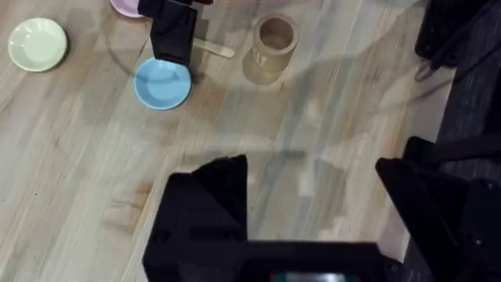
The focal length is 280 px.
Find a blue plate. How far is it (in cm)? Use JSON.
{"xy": [162, 77], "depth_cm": 40.7}
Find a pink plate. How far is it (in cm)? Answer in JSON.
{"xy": [127, 11], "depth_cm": 41.1}
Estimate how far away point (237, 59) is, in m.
0.419
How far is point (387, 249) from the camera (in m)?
0.393
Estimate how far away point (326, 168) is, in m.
0.405
